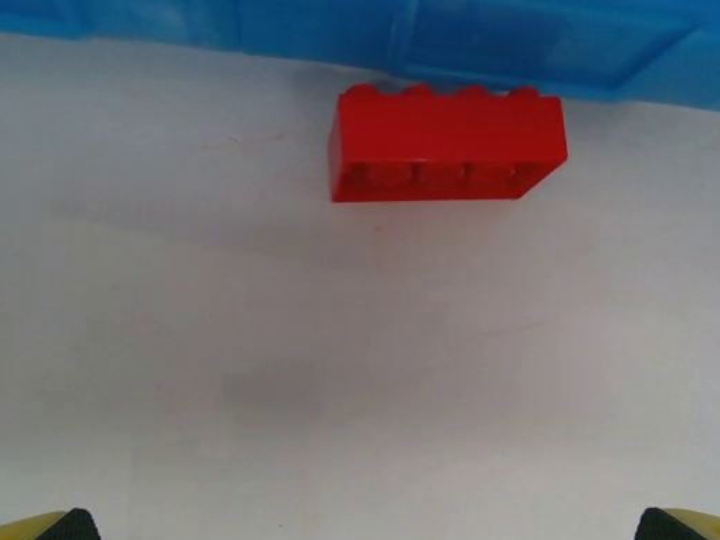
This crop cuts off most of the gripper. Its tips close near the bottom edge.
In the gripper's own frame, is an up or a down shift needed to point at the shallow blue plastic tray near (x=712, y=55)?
The gripper should go up.

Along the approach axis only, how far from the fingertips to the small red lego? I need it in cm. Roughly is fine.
8 centimetres more.

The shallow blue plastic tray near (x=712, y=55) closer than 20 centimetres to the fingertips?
Yes.

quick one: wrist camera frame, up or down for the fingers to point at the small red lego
That's a move up.

